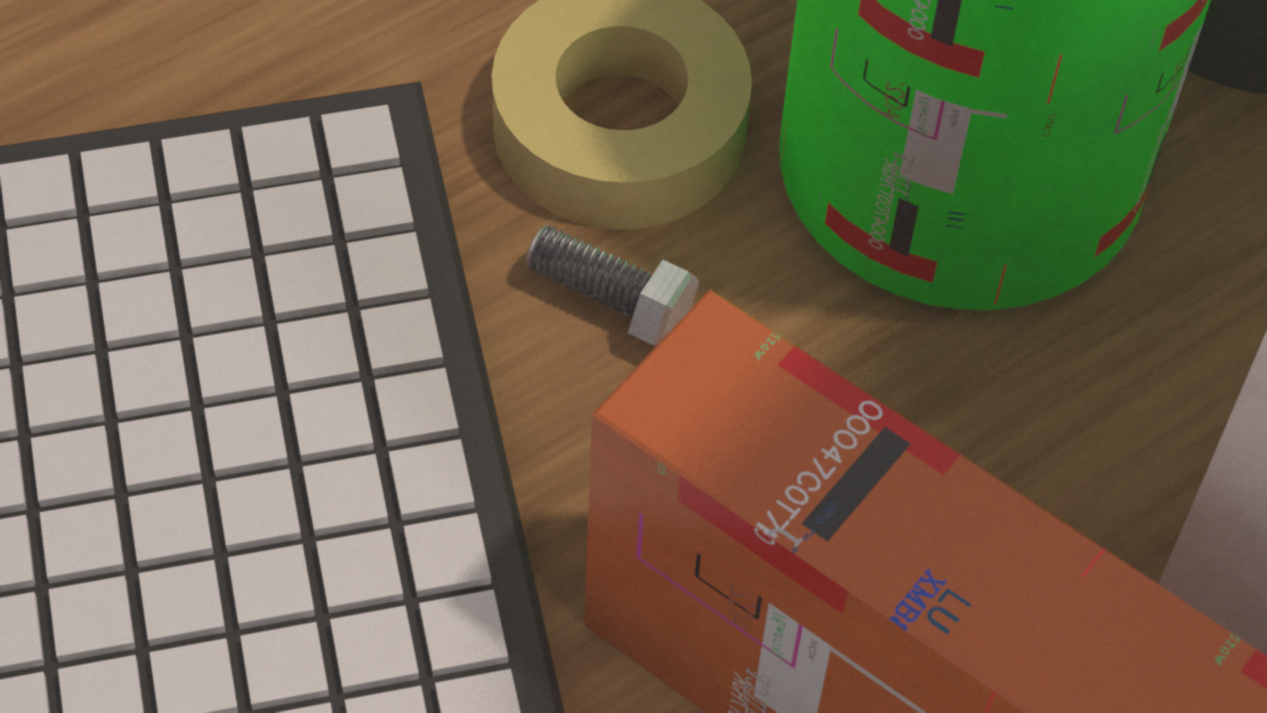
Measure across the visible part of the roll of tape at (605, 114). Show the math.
Actual span ≈ 6.1 cm
Edge pixels: (492, 114), (747, 114)
Span in the image = 747 − 492 = 255 px
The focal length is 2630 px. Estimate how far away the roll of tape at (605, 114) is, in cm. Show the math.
Depth = focal length × actual span ÷ span in the image = 2630 × 6.1 ÷ 255 = 62.9 cm
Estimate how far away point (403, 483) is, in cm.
57.3
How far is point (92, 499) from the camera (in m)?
0.572
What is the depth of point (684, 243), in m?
0.631
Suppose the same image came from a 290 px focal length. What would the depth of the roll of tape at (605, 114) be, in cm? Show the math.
Depth = focal length × actual span ÷ span in the image = 290 × 6.1 ÷ 255 = 6.9 cm
